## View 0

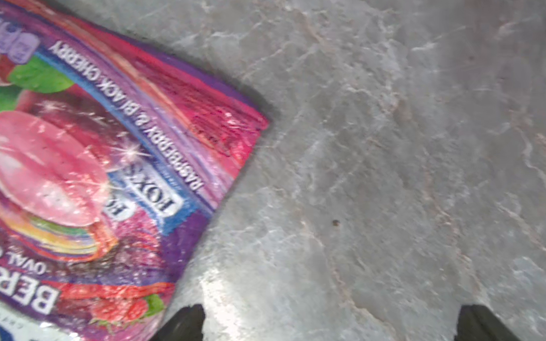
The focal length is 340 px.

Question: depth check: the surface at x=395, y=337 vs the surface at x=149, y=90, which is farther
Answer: The surface at x=395, y=337

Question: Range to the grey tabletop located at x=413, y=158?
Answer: 15.9 cm

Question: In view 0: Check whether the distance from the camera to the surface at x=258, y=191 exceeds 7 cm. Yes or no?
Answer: Yes

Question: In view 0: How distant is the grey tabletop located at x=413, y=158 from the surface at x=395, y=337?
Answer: 8.9 cm

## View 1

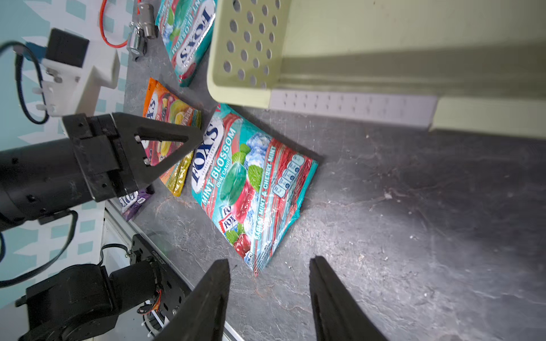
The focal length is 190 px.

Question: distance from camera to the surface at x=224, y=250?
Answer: 26.0 cm

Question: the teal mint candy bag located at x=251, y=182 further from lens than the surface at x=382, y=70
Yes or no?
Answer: Yes

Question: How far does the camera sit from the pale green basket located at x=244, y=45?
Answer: 16.7 cm

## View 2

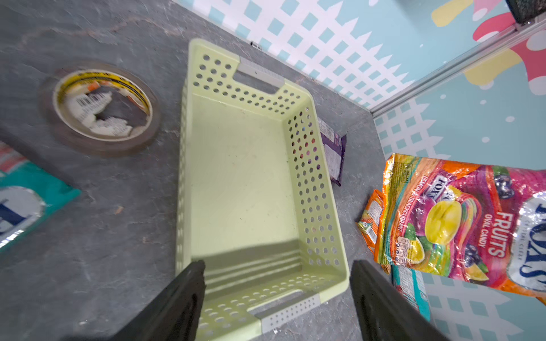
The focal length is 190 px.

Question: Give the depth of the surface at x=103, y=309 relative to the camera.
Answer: 17.4 cm

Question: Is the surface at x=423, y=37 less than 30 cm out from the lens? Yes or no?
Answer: No

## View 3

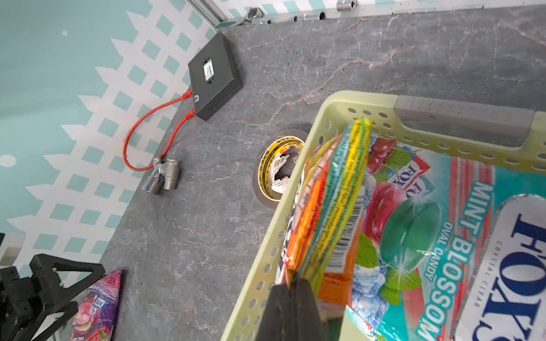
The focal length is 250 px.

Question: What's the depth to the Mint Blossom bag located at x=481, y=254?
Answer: 14.0 cm

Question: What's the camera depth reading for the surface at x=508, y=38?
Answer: 22.9 cm

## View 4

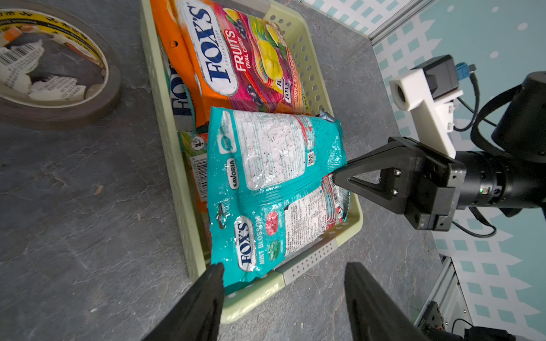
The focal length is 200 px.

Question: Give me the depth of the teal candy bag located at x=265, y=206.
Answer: 16.3 cm

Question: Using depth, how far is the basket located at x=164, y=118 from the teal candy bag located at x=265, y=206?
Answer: 10.0 cm

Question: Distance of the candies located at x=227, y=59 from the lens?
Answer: 19.8 cm

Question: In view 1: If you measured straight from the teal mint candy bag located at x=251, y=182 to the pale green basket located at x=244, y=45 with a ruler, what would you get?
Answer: 12.0 cm

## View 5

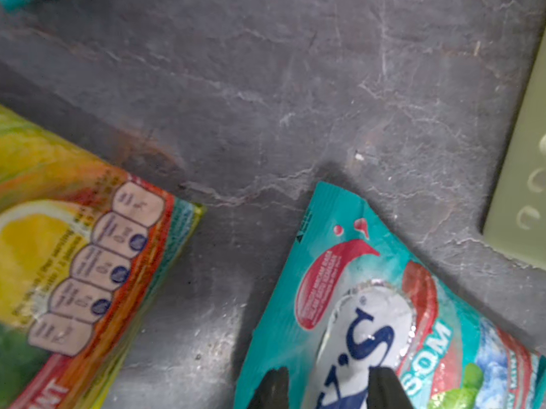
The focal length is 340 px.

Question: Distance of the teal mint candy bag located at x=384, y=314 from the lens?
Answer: 10.9 cm

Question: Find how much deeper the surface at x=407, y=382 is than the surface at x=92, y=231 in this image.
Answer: 2.4 cm

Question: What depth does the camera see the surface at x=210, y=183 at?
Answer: 11.4 cm

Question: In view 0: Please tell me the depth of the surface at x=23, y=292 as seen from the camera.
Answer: 15.9 cm

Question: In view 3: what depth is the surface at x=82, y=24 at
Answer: 47.9 cm

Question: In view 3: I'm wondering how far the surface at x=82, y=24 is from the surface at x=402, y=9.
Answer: 54.9 cm

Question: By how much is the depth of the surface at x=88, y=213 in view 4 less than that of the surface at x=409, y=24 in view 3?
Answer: 11.6 cm

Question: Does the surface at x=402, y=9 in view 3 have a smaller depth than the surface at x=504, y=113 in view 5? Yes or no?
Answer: No

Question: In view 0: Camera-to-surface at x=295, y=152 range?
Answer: 16.4 cm

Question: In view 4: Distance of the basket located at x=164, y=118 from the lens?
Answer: 15.8 cm

